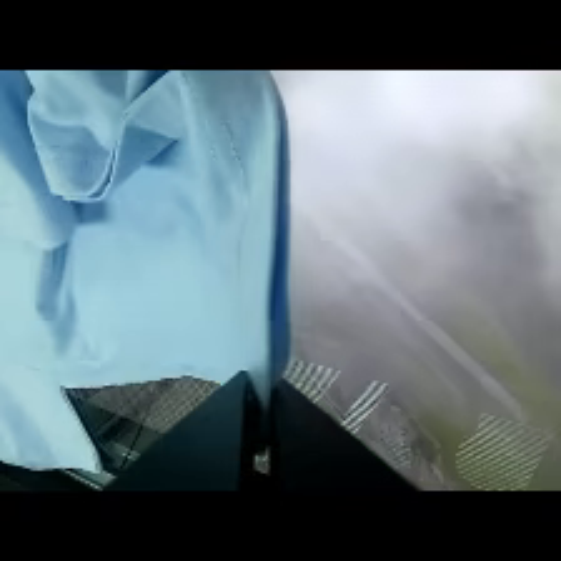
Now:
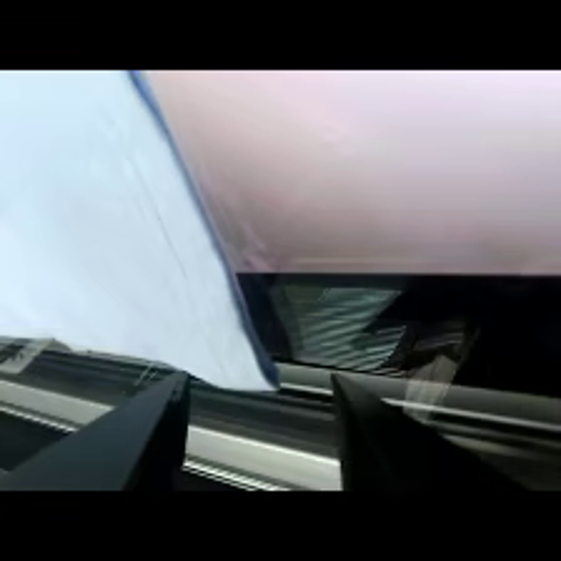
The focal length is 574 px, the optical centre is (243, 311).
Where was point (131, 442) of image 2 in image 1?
on the gripper
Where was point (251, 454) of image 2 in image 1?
out of view
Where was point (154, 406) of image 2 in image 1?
on the gripper
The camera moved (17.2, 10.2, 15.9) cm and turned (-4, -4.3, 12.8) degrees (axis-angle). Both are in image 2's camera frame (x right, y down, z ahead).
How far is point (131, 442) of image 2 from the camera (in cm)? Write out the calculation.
Same point in image 1: it moves with the camera, so can't triangulate
Depth: about 11.7 cm
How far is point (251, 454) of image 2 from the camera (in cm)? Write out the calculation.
Same point in image 1: out of view, so can't triangulate
Depth: about 25.0 cm
